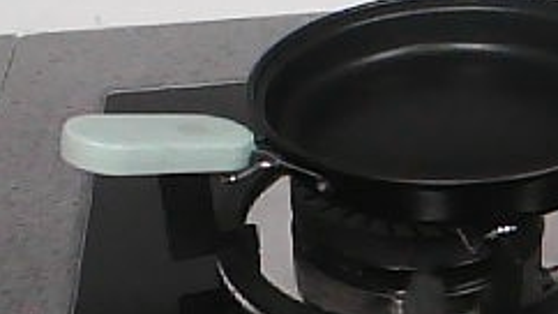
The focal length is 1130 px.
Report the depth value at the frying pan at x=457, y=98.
~0.501 meters
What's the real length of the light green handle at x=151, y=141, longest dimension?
~0.064 meters
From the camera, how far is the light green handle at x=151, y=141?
~0.364 meters
